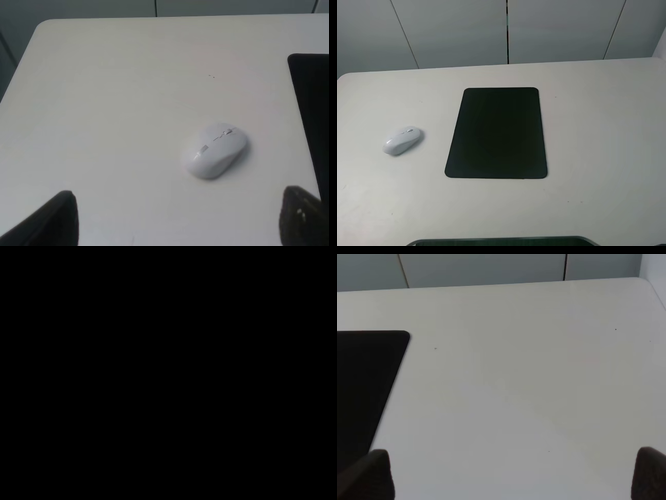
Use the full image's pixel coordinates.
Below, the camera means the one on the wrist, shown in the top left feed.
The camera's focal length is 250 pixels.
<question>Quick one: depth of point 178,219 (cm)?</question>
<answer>Roughly 33.8 centimeters from the viewpoint.</answer>
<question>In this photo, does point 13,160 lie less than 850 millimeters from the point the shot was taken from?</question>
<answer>yes</answer>
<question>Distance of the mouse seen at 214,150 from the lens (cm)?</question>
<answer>37.1 centimeters or so.</answer>
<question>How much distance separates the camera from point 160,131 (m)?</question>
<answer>About 0.430 meters.</answer>
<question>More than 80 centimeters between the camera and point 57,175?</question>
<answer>no</answer>
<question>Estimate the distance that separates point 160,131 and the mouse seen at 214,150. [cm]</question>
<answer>10.2 centimeters or so.</answer>
